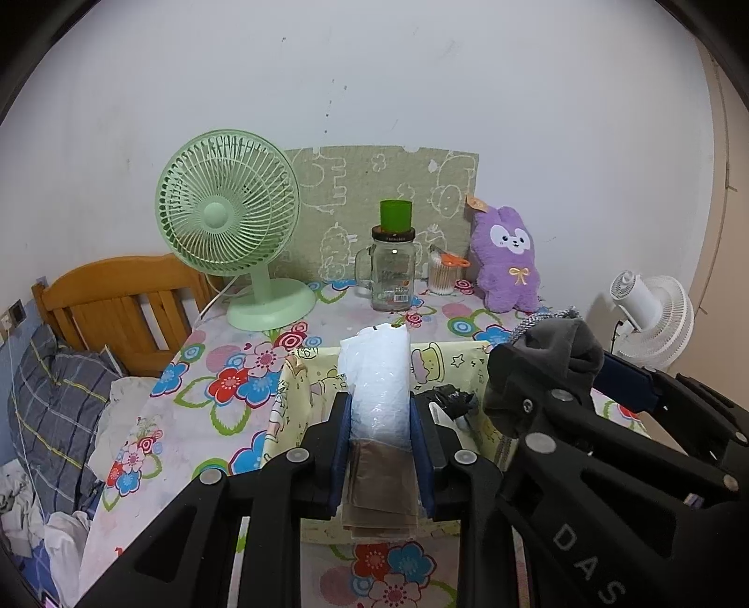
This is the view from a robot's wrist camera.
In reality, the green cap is 5 cm wide.
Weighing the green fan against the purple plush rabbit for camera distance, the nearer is the green fan.
